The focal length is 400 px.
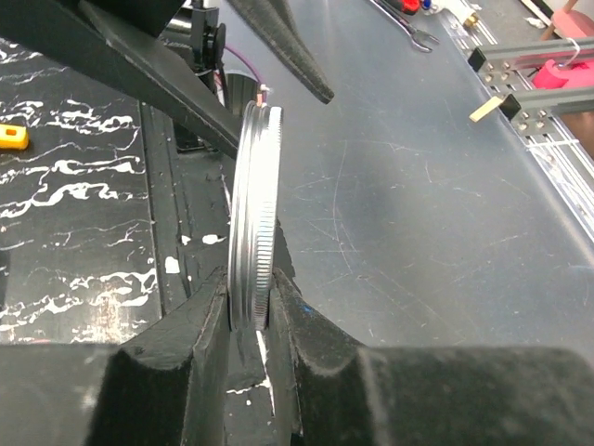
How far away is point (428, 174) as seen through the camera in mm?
560

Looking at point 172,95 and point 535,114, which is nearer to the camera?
point 172,95

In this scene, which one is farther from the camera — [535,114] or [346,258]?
[535,114]

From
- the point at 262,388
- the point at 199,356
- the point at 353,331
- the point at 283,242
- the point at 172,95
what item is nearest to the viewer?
the point at 199,356

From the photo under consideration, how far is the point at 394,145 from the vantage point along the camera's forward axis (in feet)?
1.893

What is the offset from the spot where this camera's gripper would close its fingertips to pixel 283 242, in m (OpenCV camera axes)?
(0.002, 0.004, 0.318)

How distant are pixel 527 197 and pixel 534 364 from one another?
1.994ft

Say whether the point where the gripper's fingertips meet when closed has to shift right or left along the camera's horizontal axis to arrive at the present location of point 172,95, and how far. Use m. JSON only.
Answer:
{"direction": "left", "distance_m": 0.023}

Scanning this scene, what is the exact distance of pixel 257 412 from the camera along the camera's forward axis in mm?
374

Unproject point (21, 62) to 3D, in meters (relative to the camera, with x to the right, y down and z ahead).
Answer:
(-0.402, -0.235, 0.544)

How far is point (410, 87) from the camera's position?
0.646 m

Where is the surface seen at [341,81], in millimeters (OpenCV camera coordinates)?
(66, -217, 627)

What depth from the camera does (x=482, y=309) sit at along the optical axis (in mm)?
470

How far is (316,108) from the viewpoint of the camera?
0.589 m

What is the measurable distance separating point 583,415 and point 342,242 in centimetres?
45.0

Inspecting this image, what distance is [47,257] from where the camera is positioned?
40.8cm

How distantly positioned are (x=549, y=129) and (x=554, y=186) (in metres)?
0.114

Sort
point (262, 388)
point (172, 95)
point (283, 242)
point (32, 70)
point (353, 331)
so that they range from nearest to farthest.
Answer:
point (172, 95) < point (262, 388) < point (353, 331) < point (283, 242) < point (32, 70)

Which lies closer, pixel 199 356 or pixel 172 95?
pixel 199 356

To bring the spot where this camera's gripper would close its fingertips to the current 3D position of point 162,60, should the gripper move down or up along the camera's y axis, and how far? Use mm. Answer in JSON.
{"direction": "up", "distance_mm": 77}

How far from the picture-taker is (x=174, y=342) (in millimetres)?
76

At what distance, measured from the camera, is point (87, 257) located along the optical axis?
0.416 meters

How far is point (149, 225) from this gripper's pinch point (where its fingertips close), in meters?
0.339

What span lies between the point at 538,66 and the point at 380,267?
0.501 m

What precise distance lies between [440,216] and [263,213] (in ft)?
1.497

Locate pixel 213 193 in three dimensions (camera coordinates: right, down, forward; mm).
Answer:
(-103, -36, 488)

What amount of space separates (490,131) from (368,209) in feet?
0.836
